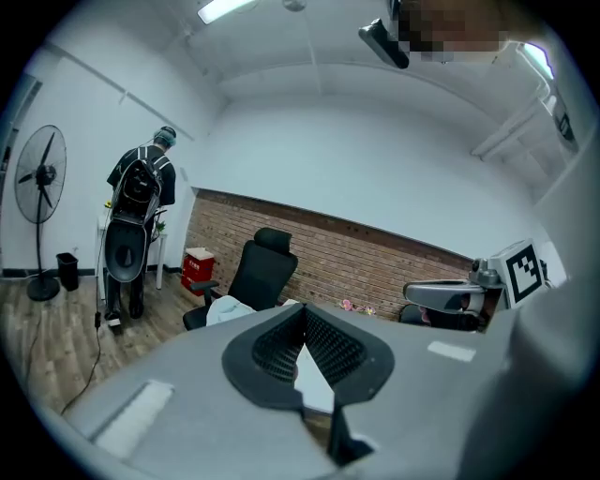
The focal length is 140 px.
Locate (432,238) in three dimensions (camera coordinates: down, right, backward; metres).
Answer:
(0.011, 1.246, -1.070)

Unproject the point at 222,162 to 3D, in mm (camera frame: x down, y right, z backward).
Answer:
(-1008, -1068, -1628)

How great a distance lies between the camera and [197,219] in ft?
6.046

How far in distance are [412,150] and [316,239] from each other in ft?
4.646

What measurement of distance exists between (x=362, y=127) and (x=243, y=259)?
5.941ft

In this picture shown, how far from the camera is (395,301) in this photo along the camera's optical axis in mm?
1228

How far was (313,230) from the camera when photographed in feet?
4.777

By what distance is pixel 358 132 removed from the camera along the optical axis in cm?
126.0

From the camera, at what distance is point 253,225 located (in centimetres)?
161.2

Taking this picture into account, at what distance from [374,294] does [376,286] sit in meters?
0.090

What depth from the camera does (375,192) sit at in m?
1.211

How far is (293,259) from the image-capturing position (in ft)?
3.495

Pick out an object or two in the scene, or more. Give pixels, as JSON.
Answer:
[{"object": "standing fan", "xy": [39, 173]}, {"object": "backpack", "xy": [141, 178]}]

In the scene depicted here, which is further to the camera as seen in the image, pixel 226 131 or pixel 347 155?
pixel 226 131

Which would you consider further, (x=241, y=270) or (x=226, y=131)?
(x=226, y=131)

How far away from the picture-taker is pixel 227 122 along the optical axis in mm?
1682

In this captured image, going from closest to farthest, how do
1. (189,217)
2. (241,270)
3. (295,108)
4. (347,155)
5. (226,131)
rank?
1. (241,270)
2. (347,155)
3. (295,108)
4. (226,131)
5. (189,217)

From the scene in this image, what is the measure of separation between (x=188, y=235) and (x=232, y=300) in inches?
62.65
